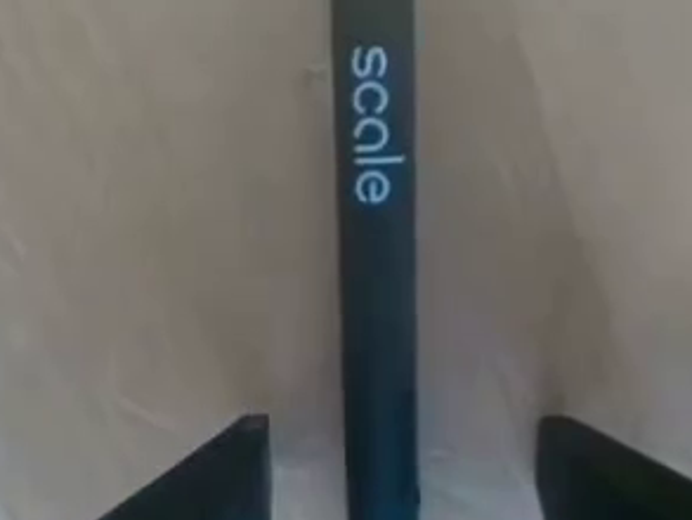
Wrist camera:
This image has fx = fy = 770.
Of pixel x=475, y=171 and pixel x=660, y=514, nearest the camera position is pixel x=660, y=514.
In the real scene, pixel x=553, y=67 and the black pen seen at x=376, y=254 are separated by 3.0 cm, point to point.
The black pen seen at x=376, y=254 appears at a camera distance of 9.5 cm.
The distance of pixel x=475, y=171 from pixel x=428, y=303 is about 1.8 cm.
